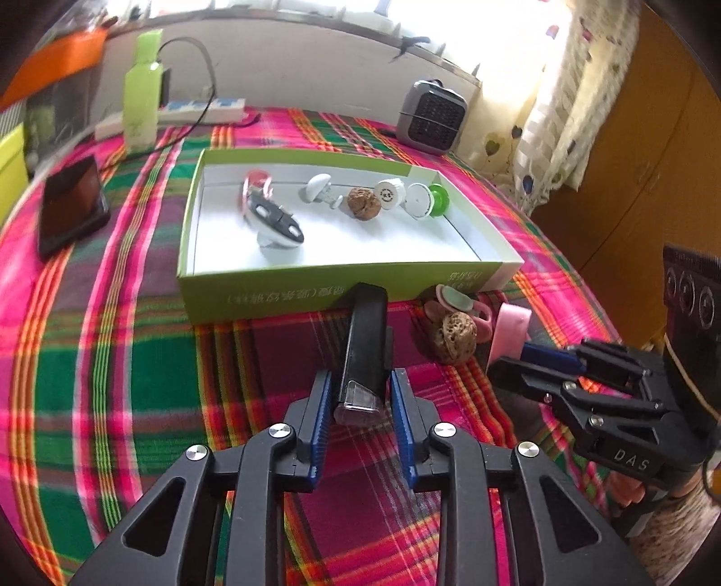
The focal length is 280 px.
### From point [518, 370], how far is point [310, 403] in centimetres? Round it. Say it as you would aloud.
eleven centimetres

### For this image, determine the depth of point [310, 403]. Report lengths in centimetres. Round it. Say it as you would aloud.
nine centimetres

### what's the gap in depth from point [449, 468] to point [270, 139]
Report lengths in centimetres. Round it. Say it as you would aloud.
twenty-three centimetres

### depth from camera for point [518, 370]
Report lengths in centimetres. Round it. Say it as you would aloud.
thirteen centimetres

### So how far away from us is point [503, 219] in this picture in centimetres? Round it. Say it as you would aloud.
thirty-five centimetres

